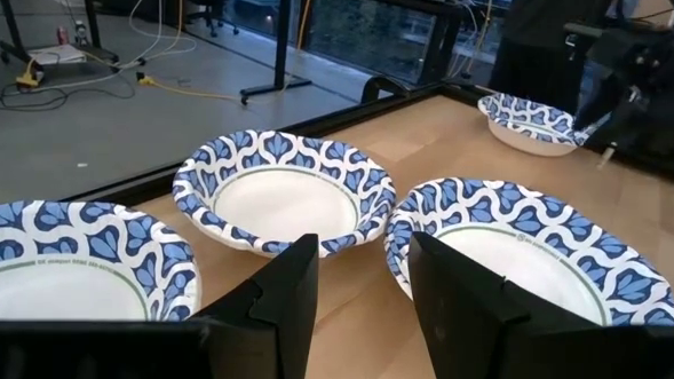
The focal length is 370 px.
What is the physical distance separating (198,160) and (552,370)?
1.011 ft

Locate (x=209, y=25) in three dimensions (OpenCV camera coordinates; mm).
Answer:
(-1263, -1625, 3630)

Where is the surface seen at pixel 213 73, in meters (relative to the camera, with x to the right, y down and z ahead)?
(-0.991, -0.926, 2.937)

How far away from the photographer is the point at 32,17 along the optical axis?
9.674 feet

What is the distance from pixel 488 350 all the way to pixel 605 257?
0.976ft

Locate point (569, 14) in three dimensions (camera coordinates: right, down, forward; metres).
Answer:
(0.648, -0.489, 1.032)

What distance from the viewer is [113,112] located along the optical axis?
2135mm

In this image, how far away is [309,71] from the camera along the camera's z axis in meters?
3.352

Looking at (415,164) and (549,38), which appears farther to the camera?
(549,38)

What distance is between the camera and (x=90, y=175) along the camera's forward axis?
5.283 ft

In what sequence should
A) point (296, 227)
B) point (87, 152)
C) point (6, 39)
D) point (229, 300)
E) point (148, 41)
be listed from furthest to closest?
point (148, 41), point (6, 39), point (87, 152), point (296, 227), point (229, 300)

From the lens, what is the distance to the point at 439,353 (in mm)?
84

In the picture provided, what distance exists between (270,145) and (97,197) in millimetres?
158

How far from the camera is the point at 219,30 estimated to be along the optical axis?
3.743 meters

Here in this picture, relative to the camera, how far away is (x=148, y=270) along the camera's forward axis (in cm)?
22.8

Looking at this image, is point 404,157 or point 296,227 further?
point 404,157

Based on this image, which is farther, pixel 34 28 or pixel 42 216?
pixel 34 28

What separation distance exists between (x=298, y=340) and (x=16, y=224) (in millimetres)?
247

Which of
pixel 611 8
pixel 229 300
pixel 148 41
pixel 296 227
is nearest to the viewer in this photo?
pixel 229 300

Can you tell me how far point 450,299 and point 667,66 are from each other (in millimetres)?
492

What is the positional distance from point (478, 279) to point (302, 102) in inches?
108.28

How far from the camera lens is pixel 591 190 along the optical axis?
0.488m

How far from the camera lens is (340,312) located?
25.5 centimetres
